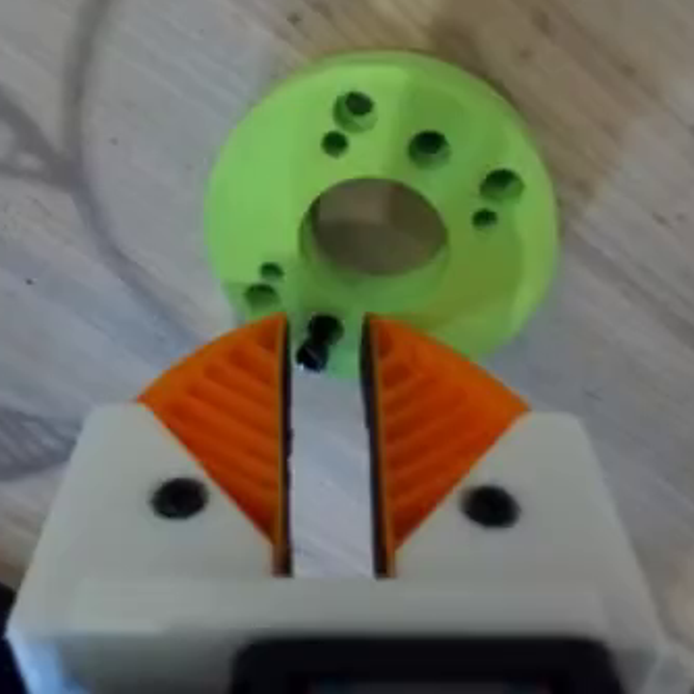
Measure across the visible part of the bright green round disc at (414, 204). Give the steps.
Physical size: about 8.7 cm
Edge pixels: (206, 236), (549, 185)
Apparent size = sqrt((549 - 206)^2 + (236 - 185)^2) = 347 px
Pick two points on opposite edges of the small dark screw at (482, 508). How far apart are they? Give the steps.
Physical size: about 1.0 cm
Edge pixels: (462, 508), (518, 508)
Apparent size = 518 - 462 = 56 px
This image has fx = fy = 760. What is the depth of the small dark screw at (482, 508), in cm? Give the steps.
Depth = focal length * physical size / apparent size = 760 * 1.0 / 56 = 13.6 cm
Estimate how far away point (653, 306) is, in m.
0.205
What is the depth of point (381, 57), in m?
0.170
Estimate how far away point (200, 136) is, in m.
0.203
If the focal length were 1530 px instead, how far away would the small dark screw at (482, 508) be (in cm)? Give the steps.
Depth = focal length * physical size / apparent size = 1530 * 1.0 / 56 = 27.3 cm
